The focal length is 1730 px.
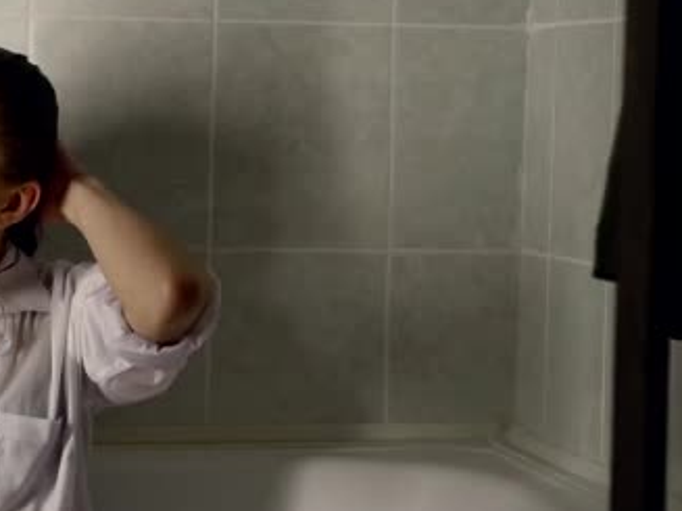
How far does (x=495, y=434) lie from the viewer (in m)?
2.44

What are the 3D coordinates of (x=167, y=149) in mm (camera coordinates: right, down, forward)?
(-231, -142, 2307)

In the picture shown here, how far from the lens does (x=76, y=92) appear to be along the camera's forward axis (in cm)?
227

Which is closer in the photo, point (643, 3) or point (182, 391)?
point (643, 3)

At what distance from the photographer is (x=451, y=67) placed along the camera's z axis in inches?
93.9

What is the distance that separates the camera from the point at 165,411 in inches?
91.9

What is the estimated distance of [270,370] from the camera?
2365 millimetres

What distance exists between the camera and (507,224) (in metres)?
2.41

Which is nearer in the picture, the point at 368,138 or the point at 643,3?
the point at 643,3

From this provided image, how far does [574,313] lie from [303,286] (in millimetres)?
376

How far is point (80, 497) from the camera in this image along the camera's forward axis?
190cm

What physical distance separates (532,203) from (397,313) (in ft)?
0.79

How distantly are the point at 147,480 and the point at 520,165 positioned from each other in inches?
26.6

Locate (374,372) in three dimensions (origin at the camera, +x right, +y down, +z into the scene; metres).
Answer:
(0.05, 0.16, 2.40)

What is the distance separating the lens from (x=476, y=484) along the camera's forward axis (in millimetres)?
2222

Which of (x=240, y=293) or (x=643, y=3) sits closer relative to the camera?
(x=643, y=3)

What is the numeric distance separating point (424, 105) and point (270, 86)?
0.22 meters

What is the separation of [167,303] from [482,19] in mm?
763

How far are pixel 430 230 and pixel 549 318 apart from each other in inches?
8.3

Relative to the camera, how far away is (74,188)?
1903mm

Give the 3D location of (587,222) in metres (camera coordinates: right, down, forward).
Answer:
(0.31, -0.04, 2.18)
